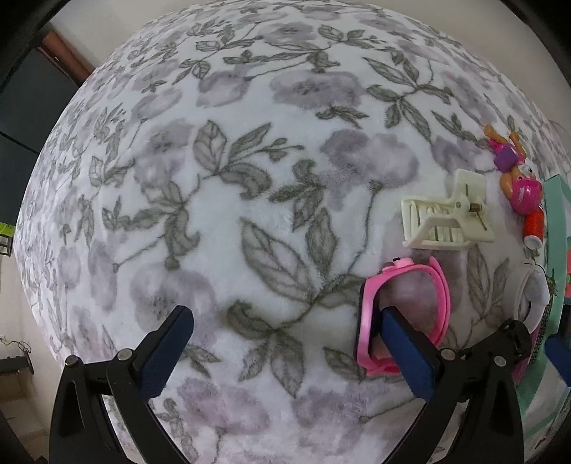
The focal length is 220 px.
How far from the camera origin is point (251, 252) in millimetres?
125

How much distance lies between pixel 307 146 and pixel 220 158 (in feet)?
0.20

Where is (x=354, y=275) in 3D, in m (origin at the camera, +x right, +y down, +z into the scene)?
(0.039, 0.017, 0.117)

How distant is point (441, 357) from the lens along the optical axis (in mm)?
61

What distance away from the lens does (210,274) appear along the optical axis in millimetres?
126

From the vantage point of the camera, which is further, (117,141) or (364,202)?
(117,141)

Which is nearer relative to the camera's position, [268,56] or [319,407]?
[319,407]

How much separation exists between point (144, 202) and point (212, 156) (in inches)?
2.48

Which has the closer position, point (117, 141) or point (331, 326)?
point (331, 326)

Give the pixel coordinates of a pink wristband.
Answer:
(403,314)

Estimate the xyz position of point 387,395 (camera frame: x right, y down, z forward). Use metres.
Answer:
(0.065, 0.095, 0.103)

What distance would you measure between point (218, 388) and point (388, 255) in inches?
5.29

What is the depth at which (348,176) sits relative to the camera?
125mm

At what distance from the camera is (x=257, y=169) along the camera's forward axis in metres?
0.13

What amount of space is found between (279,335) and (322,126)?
0.14m

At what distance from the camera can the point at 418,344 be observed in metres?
0.07

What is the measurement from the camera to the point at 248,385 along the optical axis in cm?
11.4

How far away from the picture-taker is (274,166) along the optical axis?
13.1 centimetres
